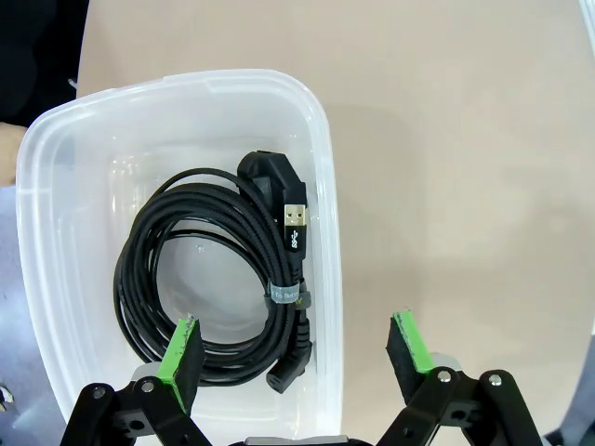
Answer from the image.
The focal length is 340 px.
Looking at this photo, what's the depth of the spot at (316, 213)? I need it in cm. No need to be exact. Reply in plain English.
From the viewpoint of this photo, the spot at (316, 213) is 18 cm away.
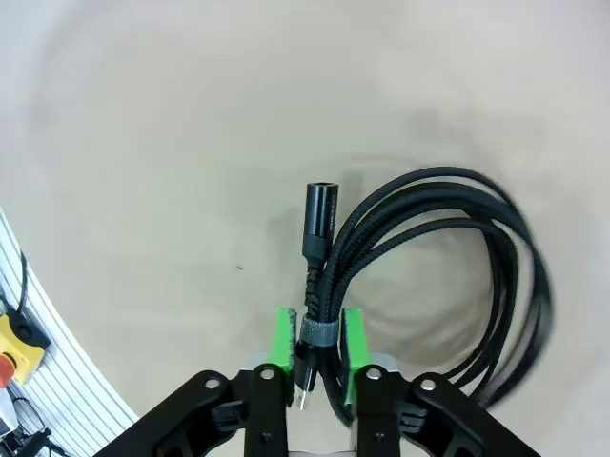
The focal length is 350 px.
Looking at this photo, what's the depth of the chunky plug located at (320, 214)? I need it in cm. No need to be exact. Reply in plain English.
From the viewpoint of this photo, the chunky plug located at (320, 214) is 13 cm away.
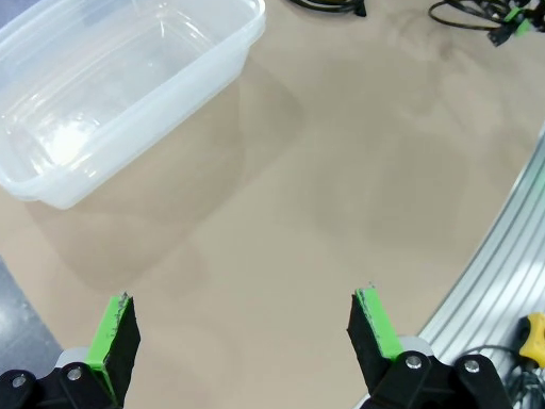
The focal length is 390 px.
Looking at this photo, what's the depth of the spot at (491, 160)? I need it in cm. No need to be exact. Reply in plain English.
From the viewpoint of this photo, the spot at (491, 160) is 51 cm away.
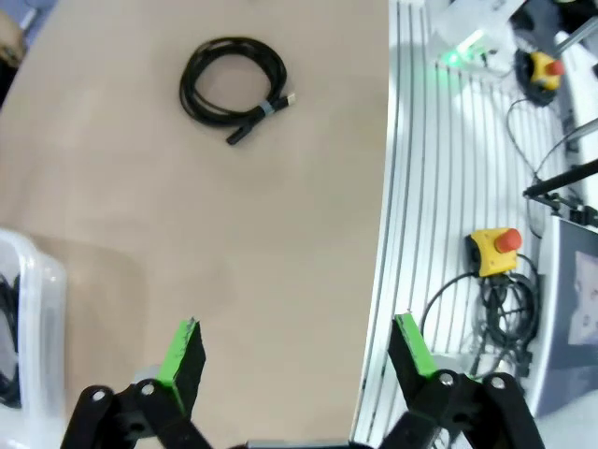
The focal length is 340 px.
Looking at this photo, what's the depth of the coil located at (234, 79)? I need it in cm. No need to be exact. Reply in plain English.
From the viewpoint of this photo, the coil located at (234, 79) is 41 cm away.
